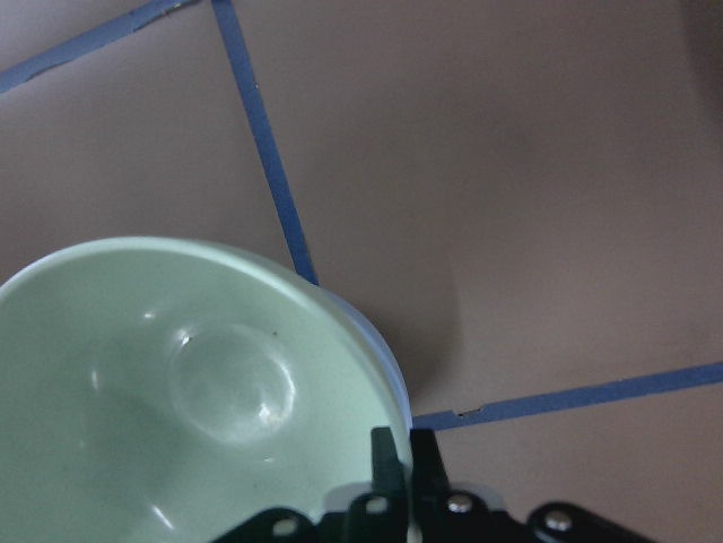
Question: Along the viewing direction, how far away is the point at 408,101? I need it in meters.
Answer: 0.240

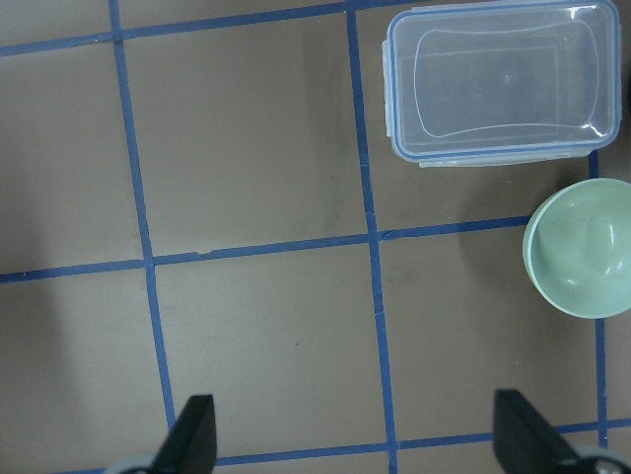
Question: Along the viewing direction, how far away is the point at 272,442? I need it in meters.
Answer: 0.519

